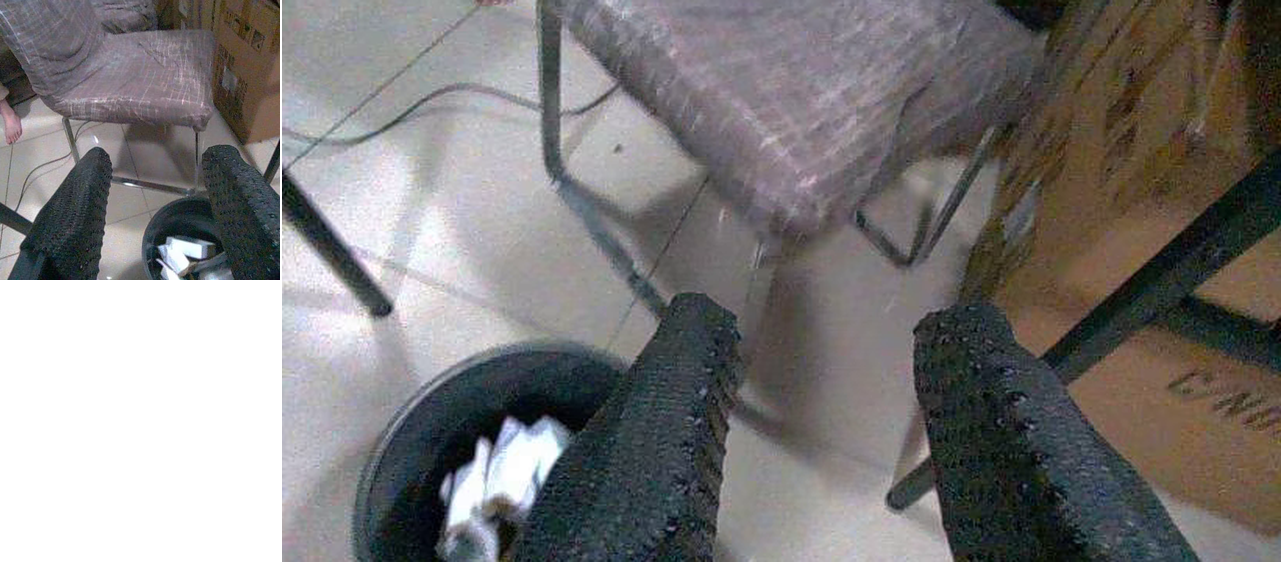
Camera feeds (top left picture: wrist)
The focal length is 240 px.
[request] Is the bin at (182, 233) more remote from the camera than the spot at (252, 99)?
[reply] No.
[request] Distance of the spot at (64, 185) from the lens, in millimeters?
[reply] ~74 mm.
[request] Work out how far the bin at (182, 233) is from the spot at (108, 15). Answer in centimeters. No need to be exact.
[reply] ~83 cm.
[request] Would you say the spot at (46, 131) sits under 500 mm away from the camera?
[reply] No.
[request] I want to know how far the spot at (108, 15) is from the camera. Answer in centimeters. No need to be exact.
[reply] ~93 cm.
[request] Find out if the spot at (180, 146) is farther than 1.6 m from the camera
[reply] No.
